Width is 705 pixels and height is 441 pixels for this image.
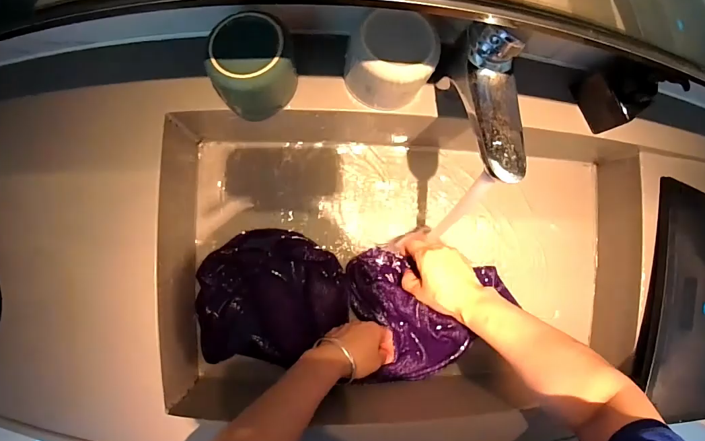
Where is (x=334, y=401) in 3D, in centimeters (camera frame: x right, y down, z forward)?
(-2.0, 21.5, 46.1)

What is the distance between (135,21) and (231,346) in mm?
406

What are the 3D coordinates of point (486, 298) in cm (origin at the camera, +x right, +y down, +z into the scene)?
(15.2, 8.8, 44.7)

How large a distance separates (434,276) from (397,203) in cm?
12.1

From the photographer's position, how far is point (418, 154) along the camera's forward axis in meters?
0.556

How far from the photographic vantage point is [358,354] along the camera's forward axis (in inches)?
17.21

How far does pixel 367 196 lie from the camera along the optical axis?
54.5 cm

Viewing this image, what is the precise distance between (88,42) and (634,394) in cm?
64.3

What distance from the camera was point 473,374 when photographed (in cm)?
53.5

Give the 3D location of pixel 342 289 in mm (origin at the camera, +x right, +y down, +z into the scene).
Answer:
(-12, 90, 533)

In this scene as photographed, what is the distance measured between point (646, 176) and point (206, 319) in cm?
63.1

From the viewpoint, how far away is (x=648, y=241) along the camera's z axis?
1.527 feet

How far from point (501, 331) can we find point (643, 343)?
24.5 cm

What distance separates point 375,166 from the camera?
1.800 ft

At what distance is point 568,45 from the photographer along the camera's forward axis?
0.418 m

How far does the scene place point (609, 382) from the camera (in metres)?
0.303

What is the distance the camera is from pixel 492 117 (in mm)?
317
